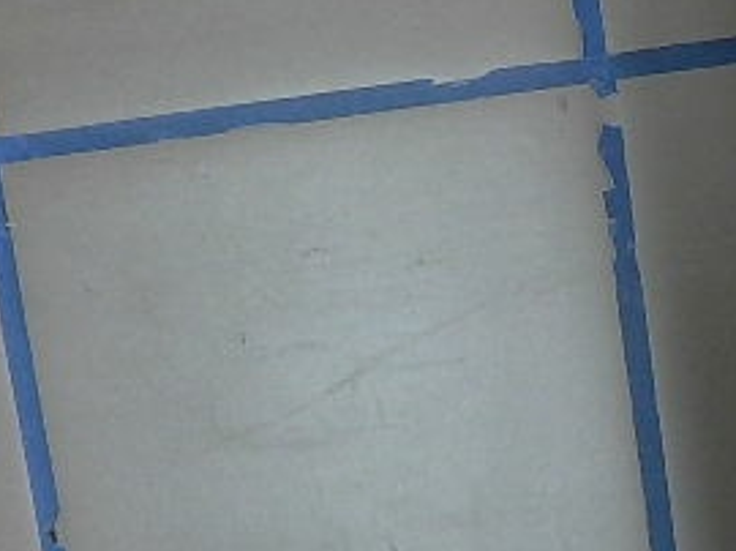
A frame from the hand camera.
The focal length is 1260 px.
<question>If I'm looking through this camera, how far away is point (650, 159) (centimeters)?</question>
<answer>47.0 centimeters</answer>
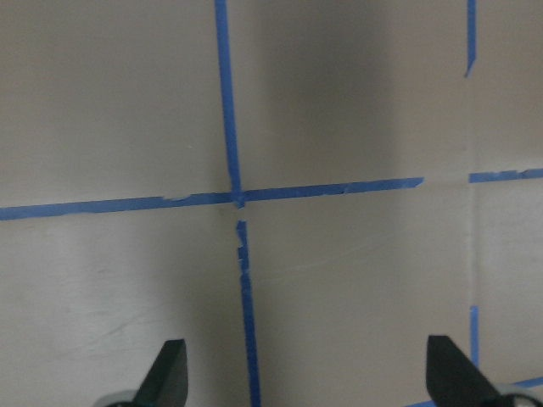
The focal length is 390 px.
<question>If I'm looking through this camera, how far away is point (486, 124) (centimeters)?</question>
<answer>39.9 centimeters</answer>
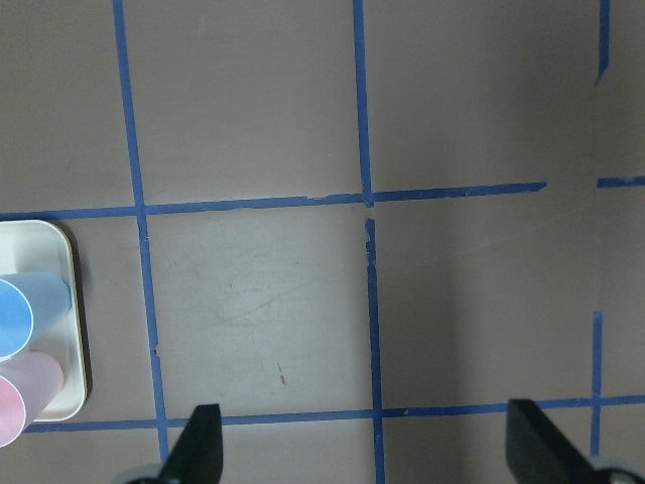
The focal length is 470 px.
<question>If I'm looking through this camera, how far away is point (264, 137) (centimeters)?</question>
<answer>48.1 centimeters</answer>
